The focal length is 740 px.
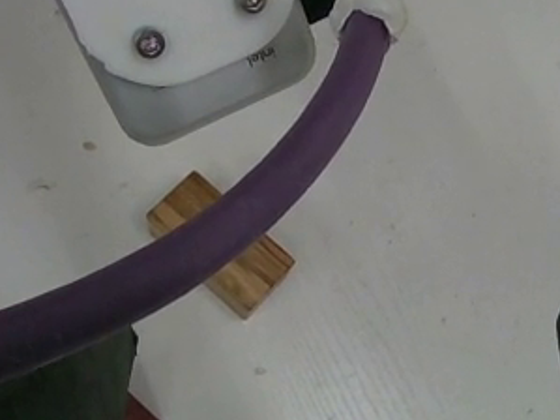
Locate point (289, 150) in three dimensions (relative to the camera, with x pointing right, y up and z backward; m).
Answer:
(0.002, 0.008, -0.103)

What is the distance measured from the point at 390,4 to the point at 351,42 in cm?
1.0

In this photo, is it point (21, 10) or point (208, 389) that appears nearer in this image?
point (208, 389)

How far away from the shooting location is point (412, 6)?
0.395 meters

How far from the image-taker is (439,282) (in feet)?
1.156

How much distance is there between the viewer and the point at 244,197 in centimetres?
9.9

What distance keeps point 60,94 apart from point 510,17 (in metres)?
0.239

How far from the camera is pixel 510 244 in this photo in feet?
1.187

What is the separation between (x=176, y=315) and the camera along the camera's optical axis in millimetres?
334

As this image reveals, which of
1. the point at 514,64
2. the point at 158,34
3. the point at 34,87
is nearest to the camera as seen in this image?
the point at 158,34

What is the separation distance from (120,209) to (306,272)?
8.9 cm

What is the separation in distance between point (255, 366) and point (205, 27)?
0.221 metres

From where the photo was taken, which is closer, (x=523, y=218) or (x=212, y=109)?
(x=212, y=109)

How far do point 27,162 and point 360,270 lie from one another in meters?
0.159

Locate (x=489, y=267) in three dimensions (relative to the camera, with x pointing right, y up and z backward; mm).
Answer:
(104, -28, -357)

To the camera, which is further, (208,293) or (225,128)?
(225,128)

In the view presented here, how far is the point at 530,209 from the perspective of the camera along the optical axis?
36.9 cm

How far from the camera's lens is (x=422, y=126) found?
37.5 centimetres

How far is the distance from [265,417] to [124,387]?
18.6 cm

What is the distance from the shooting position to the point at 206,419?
12.71 inches

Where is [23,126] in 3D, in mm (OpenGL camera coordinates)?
(-115, 38, -352)

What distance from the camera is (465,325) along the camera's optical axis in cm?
34.7

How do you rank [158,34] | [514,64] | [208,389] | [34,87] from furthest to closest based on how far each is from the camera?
1. [514,64]
2. [34,87]
3. [208,389]
4. [158,34]
